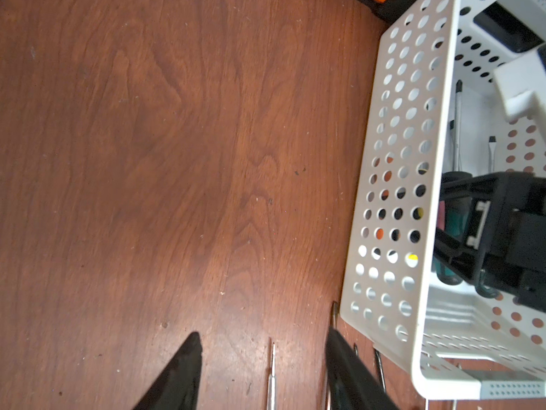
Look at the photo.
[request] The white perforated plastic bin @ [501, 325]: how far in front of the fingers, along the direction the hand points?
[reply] Around 11.0 cm to go.
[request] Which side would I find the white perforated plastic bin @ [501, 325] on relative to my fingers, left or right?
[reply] Easy: right.
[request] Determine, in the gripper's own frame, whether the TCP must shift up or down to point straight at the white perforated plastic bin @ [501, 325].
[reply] You'd move down.
